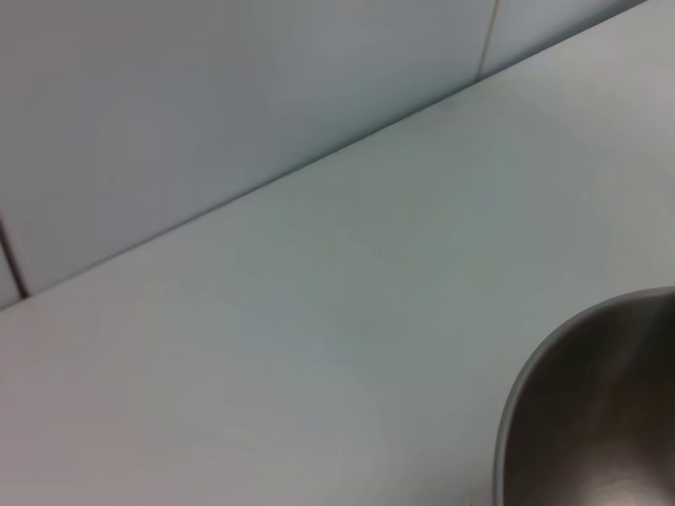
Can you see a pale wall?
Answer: Yes.
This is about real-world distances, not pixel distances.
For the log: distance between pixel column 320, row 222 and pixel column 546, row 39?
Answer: 35 centimetres.
